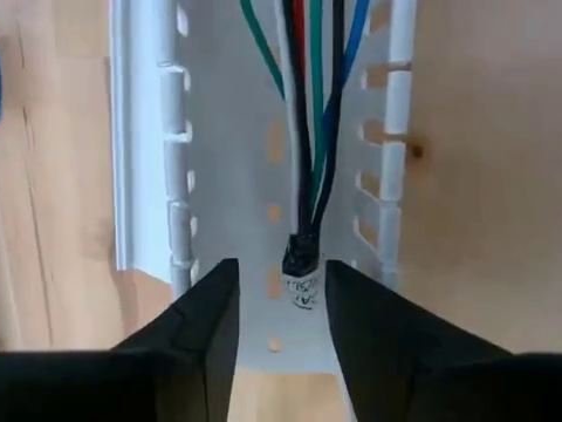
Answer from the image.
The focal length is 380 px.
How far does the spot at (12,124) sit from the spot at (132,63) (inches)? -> 4.7 inches
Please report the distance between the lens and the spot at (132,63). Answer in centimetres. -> 16.6 centimetres
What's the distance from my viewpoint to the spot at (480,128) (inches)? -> 4.3 inches
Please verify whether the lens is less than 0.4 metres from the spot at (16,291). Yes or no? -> Yes
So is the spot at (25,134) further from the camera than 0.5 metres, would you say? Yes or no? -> No
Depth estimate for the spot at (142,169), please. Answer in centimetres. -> 17.6 centimetres
